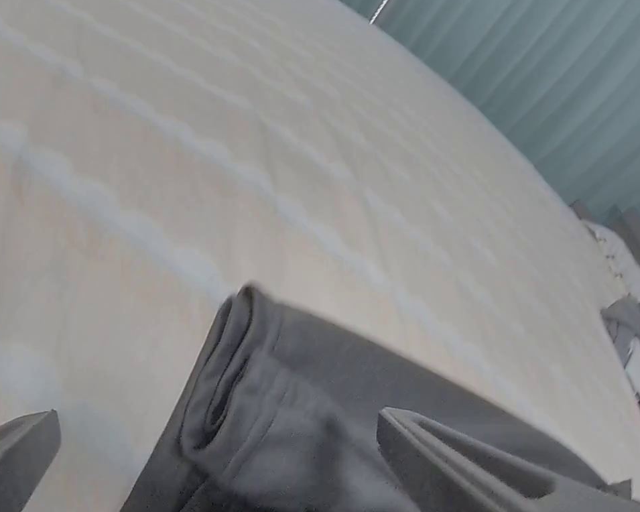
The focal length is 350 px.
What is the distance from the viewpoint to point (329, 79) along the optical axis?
1.334 feet

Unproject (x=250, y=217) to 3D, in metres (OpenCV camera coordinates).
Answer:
(-0.037, -0.021, 0.186)

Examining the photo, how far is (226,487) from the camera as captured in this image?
0.328 ft

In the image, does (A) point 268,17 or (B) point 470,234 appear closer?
(B) point 470,234

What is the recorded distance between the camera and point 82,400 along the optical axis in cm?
8.8

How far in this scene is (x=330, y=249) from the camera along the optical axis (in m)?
0.21

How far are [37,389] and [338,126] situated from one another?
317 millimetres

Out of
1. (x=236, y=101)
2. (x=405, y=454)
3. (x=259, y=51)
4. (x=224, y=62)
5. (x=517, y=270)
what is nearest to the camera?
(x=405, y=454)

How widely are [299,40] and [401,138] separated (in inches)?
8.13

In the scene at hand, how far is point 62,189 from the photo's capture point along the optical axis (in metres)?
0.12

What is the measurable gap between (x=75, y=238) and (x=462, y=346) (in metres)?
0.25

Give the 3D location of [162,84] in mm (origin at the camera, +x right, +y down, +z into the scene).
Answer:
(-104, -122, 210)

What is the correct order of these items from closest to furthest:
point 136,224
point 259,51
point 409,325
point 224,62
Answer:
1. point 136,224
2. point 409,325
3. point 224,62
4. point 259,51

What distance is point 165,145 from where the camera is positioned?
0.581 feet

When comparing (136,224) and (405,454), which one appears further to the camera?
(136,224)

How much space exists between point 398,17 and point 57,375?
1.65 meters

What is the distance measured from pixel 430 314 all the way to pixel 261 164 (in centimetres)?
15.2

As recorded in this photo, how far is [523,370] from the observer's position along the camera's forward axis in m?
0.30

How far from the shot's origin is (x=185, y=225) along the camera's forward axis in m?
0.16

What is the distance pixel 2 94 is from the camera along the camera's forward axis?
0.405 ft

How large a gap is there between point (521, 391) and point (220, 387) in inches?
10.50

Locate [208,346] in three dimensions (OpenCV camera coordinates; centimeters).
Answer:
(-4.3, 3.6, 13.0)

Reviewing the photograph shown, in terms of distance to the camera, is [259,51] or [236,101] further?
[259,51]
